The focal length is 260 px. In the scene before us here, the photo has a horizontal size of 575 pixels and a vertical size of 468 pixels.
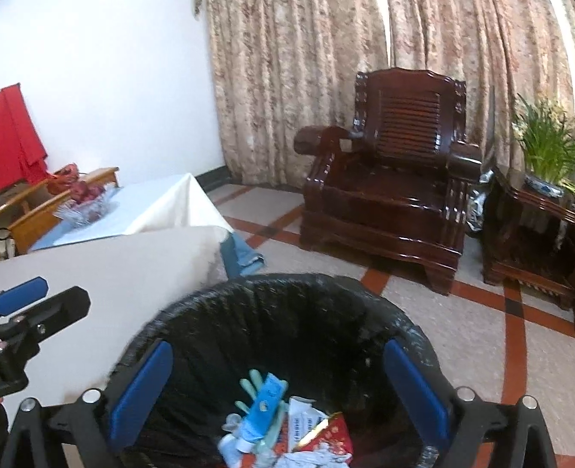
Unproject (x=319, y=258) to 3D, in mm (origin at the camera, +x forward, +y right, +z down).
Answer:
(1339, 165, 123)

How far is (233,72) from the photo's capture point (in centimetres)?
208.6

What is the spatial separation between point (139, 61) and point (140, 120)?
57.5 cm

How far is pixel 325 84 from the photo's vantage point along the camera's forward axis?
68.16 inches

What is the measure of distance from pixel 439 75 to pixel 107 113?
234.0 centimetres

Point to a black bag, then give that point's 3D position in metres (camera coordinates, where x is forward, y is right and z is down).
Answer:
(175, 323), at (0.295, -0.140, 0.109)

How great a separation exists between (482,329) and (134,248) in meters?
1.220

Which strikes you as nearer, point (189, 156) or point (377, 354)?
point (377, 354)

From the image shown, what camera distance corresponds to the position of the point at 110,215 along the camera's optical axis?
2.537 feet

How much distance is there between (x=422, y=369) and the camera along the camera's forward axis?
0.084 meters

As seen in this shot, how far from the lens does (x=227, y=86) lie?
227.7 centimetres

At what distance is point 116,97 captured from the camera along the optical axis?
1.604 meters

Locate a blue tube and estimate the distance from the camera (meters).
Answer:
(261, 414), 0.326 meters

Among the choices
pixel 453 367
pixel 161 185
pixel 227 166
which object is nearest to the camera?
pixel 453 367

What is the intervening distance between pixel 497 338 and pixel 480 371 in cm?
20.5

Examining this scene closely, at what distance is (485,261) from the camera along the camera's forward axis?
3.745 feet

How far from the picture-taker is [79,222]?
28.00 inches

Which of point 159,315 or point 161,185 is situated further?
point 161,185

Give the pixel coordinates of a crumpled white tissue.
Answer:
(303, 465)

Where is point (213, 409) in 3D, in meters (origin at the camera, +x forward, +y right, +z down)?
(0.344, -0.118, 0.278)
